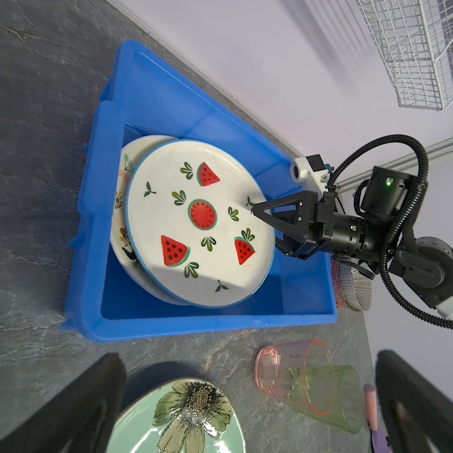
Is the pale green flower plate at pixel (184, 419) to the right of the fingers? Yes or no?

no

Quick one: is the gripper right or left of the watermelon plate at pixel (199, 223) in the frame?

right

To get the pale green flower plate at pixel (184, 419) onto the watermelon plate at pixel (199, 223), is the required image direction down or up?

up

